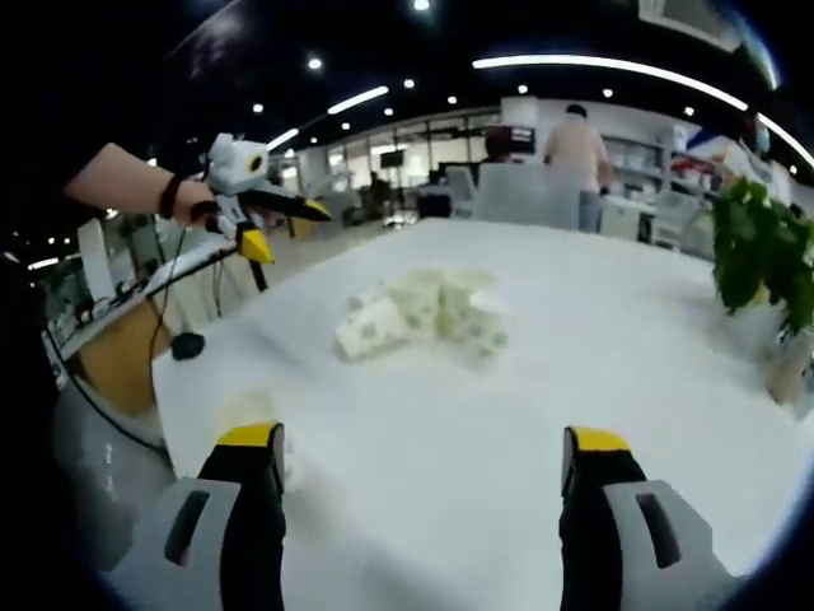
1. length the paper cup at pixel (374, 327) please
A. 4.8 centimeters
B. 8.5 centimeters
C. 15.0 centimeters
B
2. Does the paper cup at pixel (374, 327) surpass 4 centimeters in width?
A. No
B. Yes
B
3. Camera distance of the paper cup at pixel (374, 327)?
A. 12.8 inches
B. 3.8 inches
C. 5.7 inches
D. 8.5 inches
A
